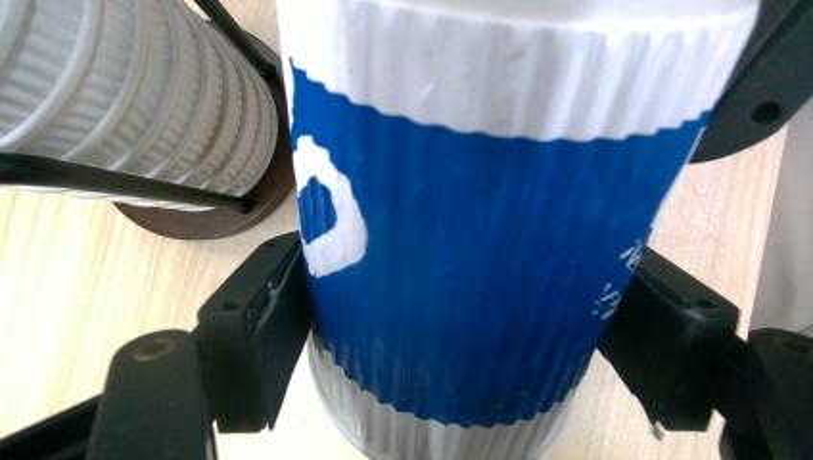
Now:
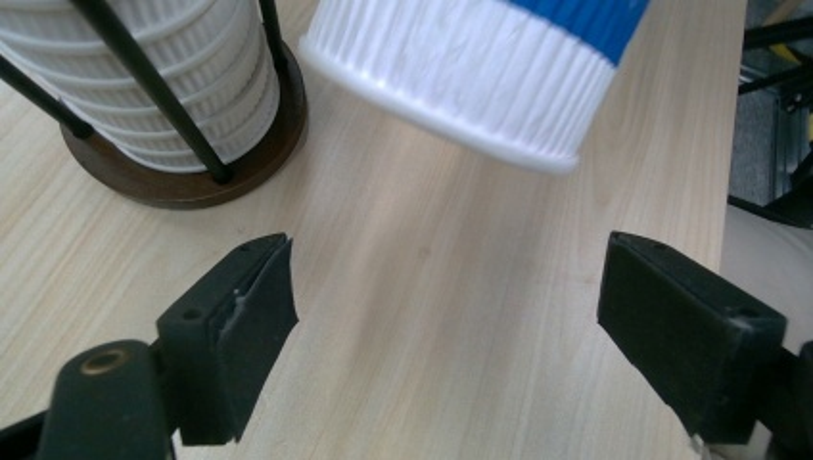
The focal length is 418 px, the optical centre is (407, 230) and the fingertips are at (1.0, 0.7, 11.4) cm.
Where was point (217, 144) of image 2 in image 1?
[231, 185]
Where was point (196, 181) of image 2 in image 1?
[224, 215]
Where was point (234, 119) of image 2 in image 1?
[239, 161]
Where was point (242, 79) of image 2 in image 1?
[233, 129]
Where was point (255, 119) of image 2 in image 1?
[258, 151]
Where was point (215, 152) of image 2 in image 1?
[232, 191]
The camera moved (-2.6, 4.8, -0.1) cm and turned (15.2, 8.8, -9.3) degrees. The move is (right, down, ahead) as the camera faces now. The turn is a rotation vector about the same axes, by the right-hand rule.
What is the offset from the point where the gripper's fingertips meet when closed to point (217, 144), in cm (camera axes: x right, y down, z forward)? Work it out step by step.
In image 1: (231, 185)
Lens distortion: small
Corrected for the turn = (231, 185) rotated by (-15.2, -8.8, 9.3) degrees = (151, 261)
Disparity in y = 261 - 144 = 117 px
Pixels from centre = 261 - 230 = 31 px
Depth = (focal length · move down - pixels from centre · move ahead) / disparity = (418 · 4.8 - 31 · (-0.1)) / 117 = (2006.4 - (-3.1)) / 117 = 2009.5 / 117 = 17.2 cm
Right of the camera = (x - centre x) · depth / focal length = (217 - 407) · 17.2 / 418 = -7.8 cm
Down from the camera = (y - centre y) · depth / focal length = (144 - 230) · 17.2 / 418 = -3.5 cm
From the fingertips = (right, down, depth) - fingertips = (-7.8, -3.5, 17.2) - (1.0, 0.7, 11.4) = (-8.8, -4.2, 5.8) cm
Between the fingers? no
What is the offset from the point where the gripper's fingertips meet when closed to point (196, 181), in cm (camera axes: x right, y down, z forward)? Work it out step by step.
In image 1: (224, 215)
Lens distortion: small
Corrected for the turn = (224, 215) rotated by (-15.2, -8.8, 9.3) degrees = (133, 292)
Disparity in y = 292 - 181 = 111 px
Pixels from centre = 292 - 230 = 62 px
Depth = (focal length · move down - pixels from centre · move ahead) / disparity = (418 · 4.8 - 62 · (-0.1)) / 111 = (2006.4 - (-6.2)) / 111 = 2012.6 / 111 = 18.1 cm
Right of the camera = (x - centre x) · depth / focal length = (196 - 407) · 18.1 / 418 = -9.1 cm
Down from the camera = (y - centre y) · depth / focal length = (181 - 230) · 18.1 / 418 = -2.1 cm
From the fingertips = (right, down, depth) - fingertips = (-9.1, -2.1, 18.1) - (1.0, 0.7, 11.4) = (-10.1, -2.8, 6.7) cm
Between the fingers? no
